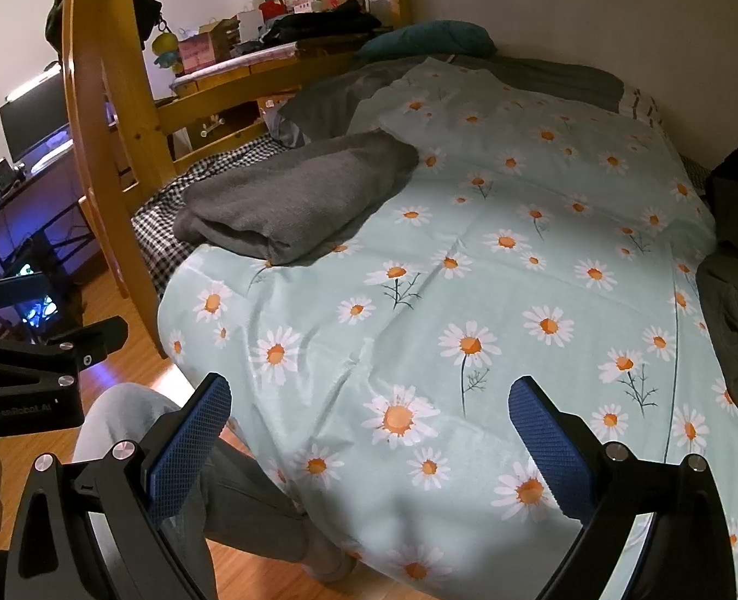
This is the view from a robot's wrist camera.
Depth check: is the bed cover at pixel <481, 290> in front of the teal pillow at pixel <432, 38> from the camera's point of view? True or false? true
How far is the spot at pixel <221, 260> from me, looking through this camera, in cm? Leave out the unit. 37.9
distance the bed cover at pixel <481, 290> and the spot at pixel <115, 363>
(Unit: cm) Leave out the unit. 106.2
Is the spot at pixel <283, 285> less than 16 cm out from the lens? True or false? false
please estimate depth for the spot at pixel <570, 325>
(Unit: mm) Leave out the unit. 270
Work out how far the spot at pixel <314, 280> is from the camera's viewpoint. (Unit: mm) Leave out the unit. 335
